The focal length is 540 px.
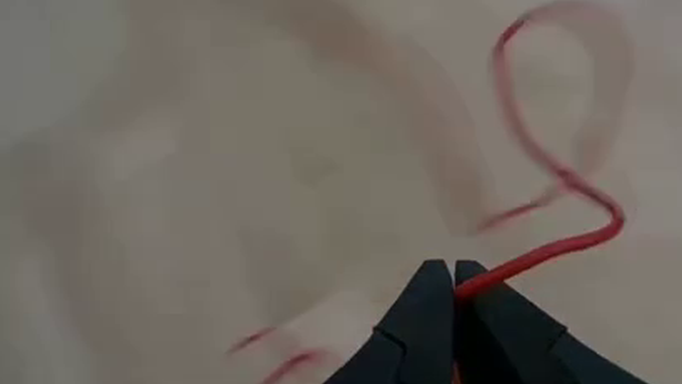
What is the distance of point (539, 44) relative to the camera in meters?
0.307

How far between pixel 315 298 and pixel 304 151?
0.267 feet

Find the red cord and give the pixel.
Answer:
(494, 271)

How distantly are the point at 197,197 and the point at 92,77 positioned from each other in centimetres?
11.1

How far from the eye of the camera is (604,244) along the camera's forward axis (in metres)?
0.253

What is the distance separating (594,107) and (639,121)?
2.5cm

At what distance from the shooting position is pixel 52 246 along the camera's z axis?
296mm

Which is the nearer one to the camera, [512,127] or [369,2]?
[512,127]

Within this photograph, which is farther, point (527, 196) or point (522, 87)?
point (522, 87)

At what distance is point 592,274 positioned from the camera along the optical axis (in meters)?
0.248

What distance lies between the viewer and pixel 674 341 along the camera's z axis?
0.230 meters

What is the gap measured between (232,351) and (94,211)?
0.110 metres

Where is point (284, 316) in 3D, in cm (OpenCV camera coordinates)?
(-2.6, 5.9, 26.2)

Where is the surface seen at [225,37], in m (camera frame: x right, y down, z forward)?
(-0.069, -0.094, 0.340)

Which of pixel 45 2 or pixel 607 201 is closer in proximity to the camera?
pixel 607 201

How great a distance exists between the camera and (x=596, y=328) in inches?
9.35

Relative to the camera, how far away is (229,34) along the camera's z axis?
0.341 metres

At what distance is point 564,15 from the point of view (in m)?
0.313
